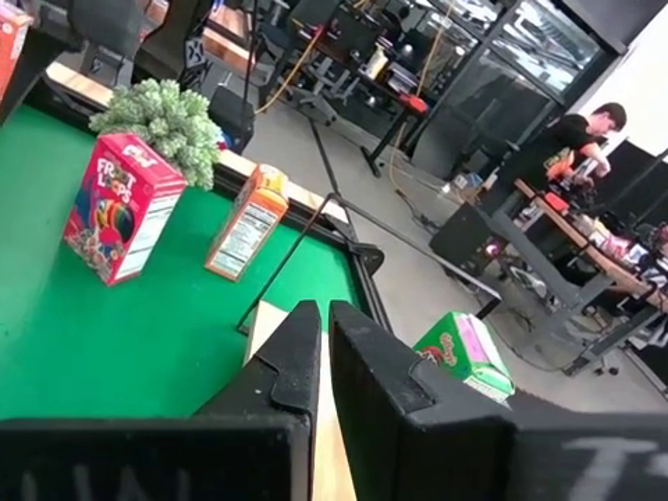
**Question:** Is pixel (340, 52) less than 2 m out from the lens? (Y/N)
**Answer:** N.

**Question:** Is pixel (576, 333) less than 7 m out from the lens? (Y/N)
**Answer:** Y.

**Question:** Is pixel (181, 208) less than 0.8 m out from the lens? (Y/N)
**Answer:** Y.

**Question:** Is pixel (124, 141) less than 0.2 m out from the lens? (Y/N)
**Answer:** N.

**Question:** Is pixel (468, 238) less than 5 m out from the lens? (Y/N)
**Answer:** Y.

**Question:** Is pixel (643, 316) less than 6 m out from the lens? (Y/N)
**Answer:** Y.

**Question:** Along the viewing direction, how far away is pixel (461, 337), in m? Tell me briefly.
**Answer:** Looks like 0.36 m.

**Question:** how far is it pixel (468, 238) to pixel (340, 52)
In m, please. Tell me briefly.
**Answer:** Just about 2.03 m.

